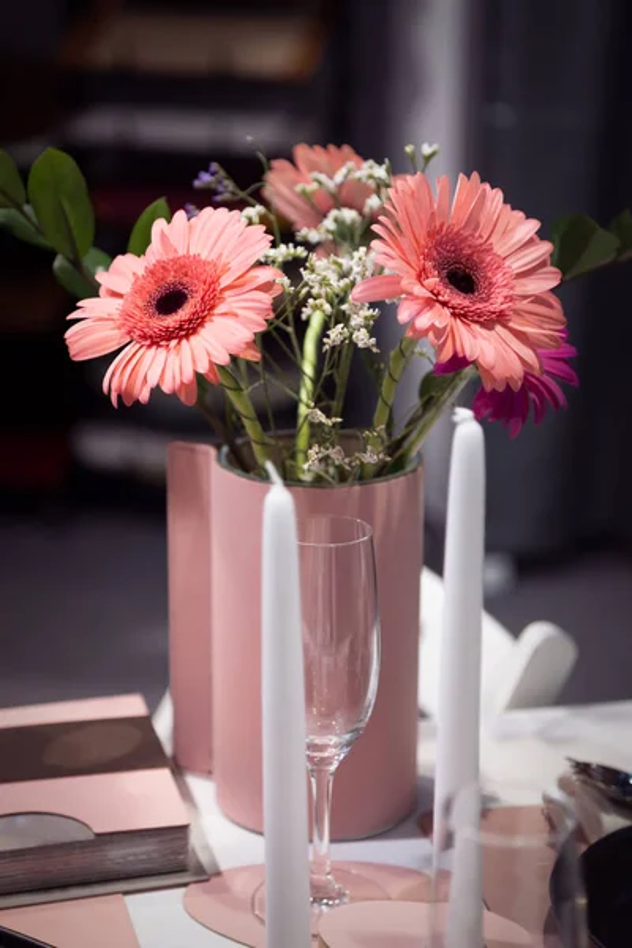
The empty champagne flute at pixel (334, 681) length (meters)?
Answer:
0.196
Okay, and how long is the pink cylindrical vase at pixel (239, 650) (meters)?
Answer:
0.189
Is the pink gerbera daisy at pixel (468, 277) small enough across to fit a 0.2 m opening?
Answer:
Yes
